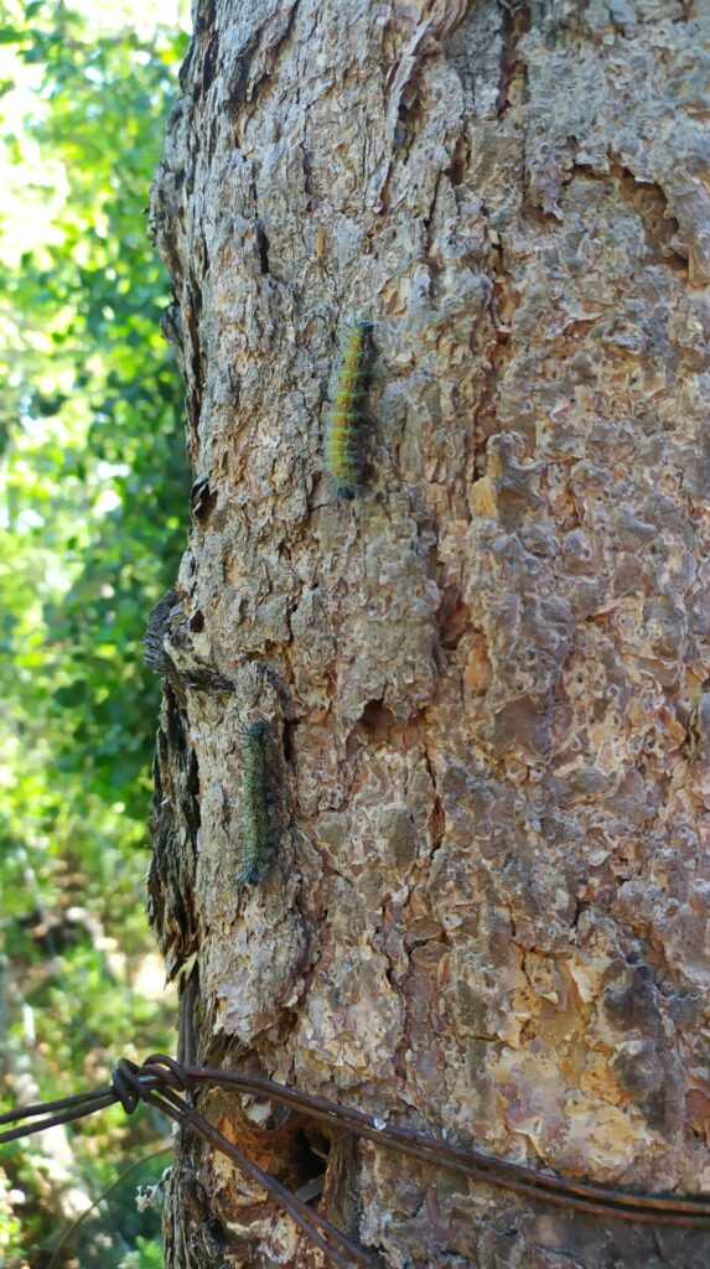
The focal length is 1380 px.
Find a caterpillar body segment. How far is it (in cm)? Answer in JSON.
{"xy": [348, 412], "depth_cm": 40.9}
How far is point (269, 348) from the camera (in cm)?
44.3
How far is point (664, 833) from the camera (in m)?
0.383
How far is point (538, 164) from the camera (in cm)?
40.0
